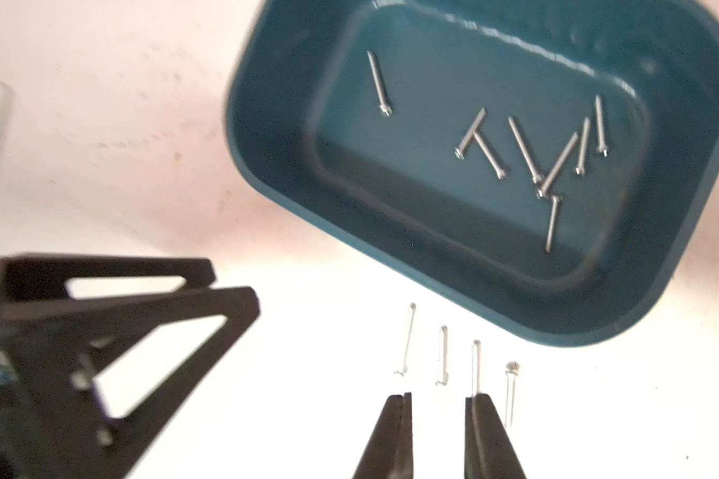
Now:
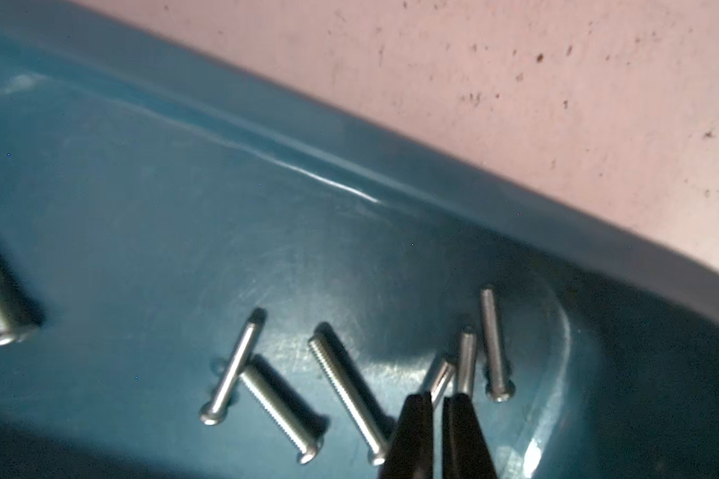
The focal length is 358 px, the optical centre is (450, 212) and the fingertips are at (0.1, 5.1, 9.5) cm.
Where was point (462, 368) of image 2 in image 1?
[584, 138]
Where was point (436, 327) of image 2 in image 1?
[571, 120]
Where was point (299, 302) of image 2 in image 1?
[503, 106]
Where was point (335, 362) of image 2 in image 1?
[519, 133]
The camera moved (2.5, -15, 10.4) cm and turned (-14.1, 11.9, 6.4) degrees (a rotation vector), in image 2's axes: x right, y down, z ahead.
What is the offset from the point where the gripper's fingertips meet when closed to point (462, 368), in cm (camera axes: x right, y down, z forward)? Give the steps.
Same point in image 1: (584, 138)
Lens distortion: small
With the camera's turn undone = (584, 138) rotated by (14.1, -11.9, -6.4) degrees = (498, 35)
Disparity in y = 35 - 368 = -333 px
Pixels from centre = 35 - 212 = -177 px
Depth = (focal length * move down - pixels from centre * move ahead) / disparity = (358 * (-15) - (-177) * 10.4) / (-333) = (-5370 - (-1840.8)) / (-333) = -3529.2 / (-333) = 10.6 cm
Right of the camera ~ 0.4 cm
Down from the camera ~ 4.3 cm
Offset = (right, down, depth) - fingertips = (0.4, 4.3, 10.6) - (0.1, 5.1, 9.5) = (0.3, -0.8, 1.1) cm
Between the fingers? maybe
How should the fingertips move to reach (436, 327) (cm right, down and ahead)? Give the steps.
Same point in image 1: (571, 120)
Lens distortion: small
With the camera's turn undone = (571, 120) rotated by (14.1, -11.9, -6.4) degrees = (484, 14)
Disparity in y = 14 - 327 = -313 px
Pixels from centre = 14 - 212 = -198 px
Depth = (focal length * move down - pixels from centre * move ahead) / disparity = (358 * (-15) - (-198) * 10.4) / (-313) = (-5370 - (-2059.2)) / (-313) = -3310.8 / (-313) = 10.6 cm
Right of the camera ~ -0.4 cm
Down from the camera ~ 3.2 cm
Offset = (right, down, depth) - fingertips = (-0.4, 3.2, 10.6) - (0.1, 5.1, 9.5) = (-0.5, -1.9, 1.1) cm
Between the fingers? no
